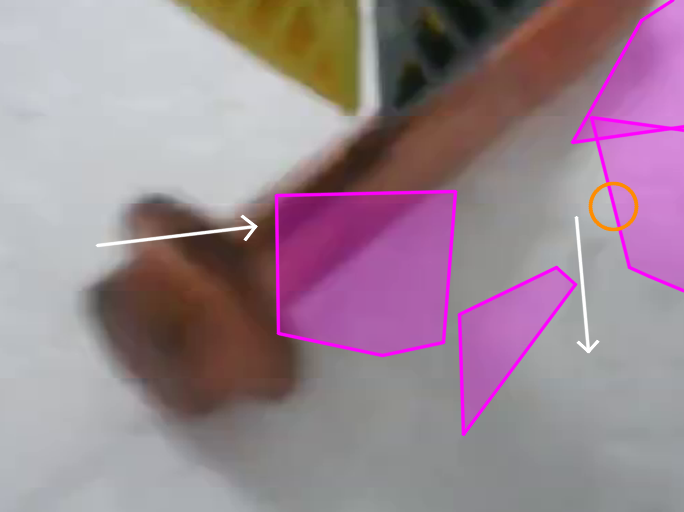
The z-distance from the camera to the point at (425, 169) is 0.130 m.
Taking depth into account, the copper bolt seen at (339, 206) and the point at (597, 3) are 0.066 m apart.
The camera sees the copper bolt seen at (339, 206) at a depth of 0.128 m.
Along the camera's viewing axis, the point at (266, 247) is 0.128 m out.
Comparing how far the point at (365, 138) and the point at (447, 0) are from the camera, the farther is the point at (365, 138).
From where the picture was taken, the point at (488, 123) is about 0.129 m away.
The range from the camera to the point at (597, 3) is 0.124 m.
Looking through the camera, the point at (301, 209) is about 0.128 m away.
